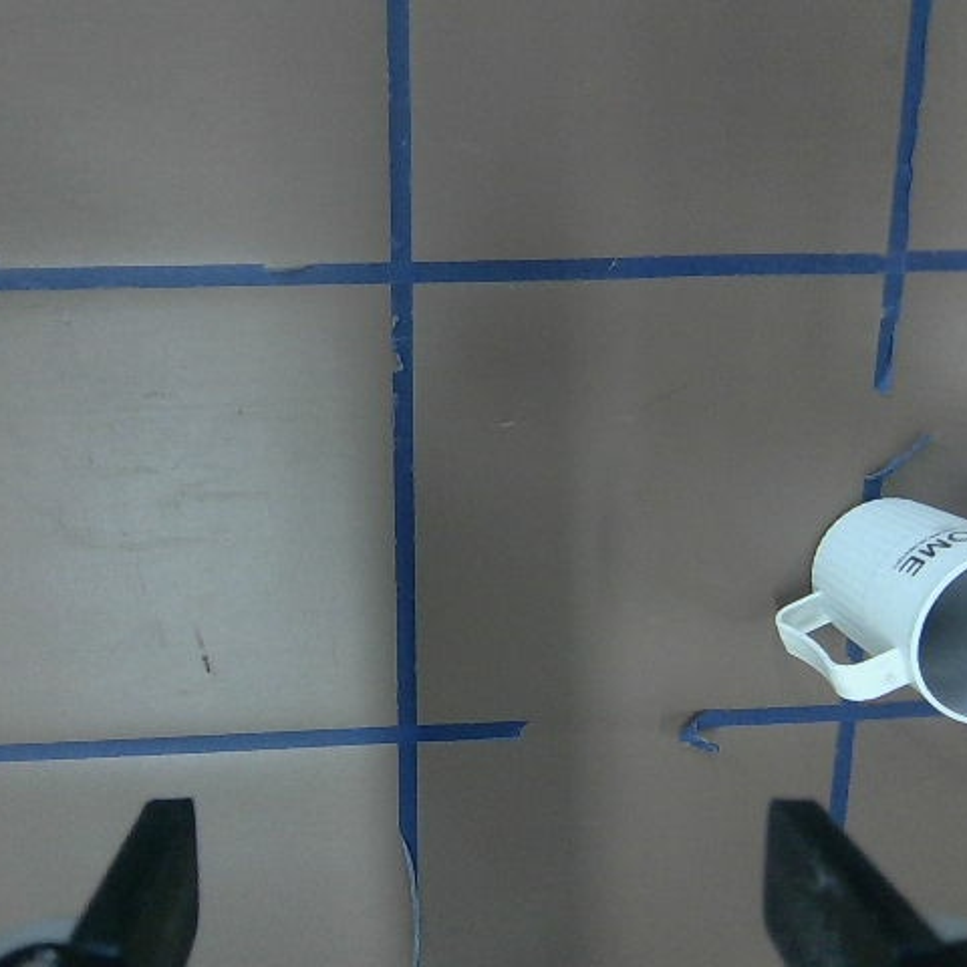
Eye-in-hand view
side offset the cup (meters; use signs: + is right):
0.21
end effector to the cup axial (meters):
0.23
